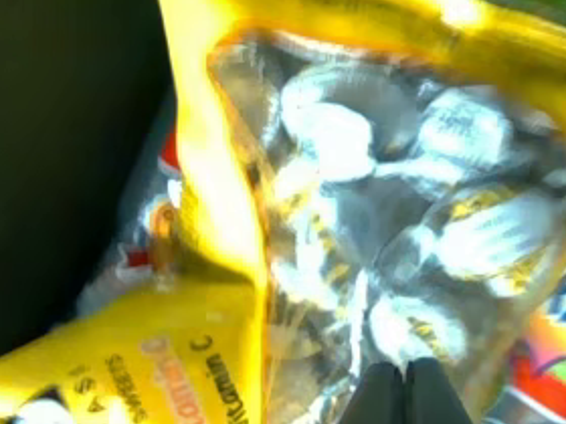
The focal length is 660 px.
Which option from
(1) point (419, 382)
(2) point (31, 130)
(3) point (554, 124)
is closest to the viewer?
(1) point (419, 382)

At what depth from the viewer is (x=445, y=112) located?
0.115m

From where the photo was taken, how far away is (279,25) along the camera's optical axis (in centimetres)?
12.0

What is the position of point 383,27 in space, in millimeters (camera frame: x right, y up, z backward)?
(19, 34, -118)

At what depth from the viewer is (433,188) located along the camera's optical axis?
119 millimetres

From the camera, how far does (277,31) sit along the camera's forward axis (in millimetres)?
120

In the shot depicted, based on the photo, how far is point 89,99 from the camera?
155 mm

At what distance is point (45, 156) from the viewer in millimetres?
152

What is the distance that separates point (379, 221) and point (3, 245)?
0.086 metres

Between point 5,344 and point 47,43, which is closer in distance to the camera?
point 47,43

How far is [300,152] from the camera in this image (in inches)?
4.82

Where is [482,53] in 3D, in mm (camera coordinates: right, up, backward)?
(37, 29, -116)

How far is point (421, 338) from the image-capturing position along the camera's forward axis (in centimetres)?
12.5

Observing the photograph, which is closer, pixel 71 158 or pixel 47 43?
pixel 47 43

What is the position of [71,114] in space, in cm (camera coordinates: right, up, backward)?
(-4.5, 2.2, -15.2)

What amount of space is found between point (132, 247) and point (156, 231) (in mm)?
11

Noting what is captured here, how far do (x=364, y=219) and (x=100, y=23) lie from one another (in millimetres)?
71

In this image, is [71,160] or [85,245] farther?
[85,245]

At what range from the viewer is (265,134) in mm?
123

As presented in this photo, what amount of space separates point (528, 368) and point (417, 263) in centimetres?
5.1

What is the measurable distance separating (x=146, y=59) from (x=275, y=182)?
0.198ft

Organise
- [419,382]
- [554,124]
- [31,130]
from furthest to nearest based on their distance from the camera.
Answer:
1. [31,130]
2. [554,124]
3. [419,382]

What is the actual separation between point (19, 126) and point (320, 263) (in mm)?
66
